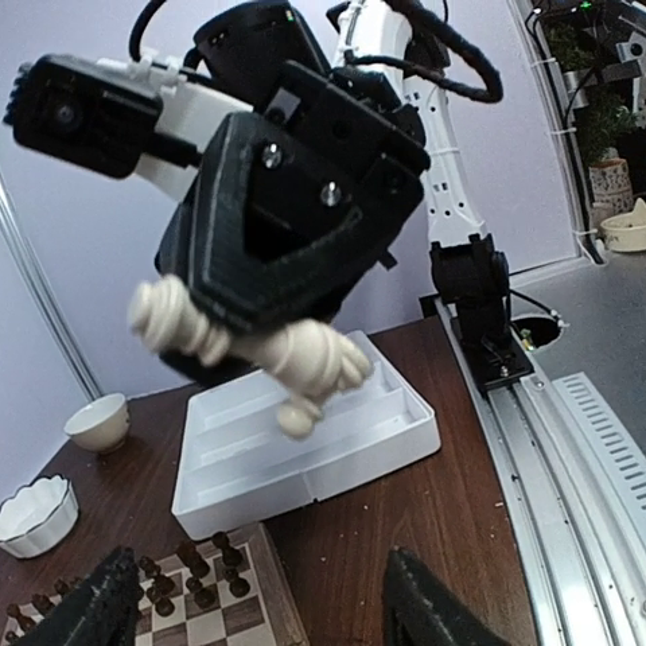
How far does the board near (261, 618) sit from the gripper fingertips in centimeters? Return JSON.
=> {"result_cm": 24.1}
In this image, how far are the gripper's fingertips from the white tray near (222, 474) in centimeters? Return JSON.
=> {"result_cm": 41.7}
